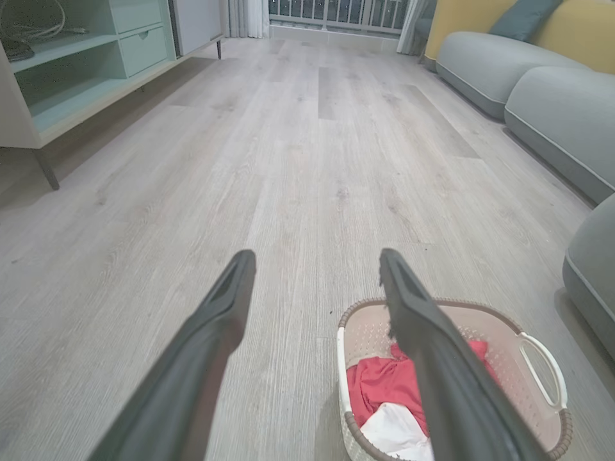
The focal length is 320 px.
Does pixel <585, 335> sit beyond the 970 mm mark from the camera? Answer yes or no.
No

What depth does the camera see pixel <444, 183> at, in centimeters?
117.1 cm

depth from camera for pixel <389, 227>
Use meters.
0.932 m

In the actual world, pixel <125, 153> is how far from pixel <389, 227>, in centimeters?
98.7 cm

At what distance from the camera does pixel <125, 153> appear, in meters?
1.179 m

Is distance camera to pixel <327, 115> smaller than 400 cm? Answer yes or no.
Yes

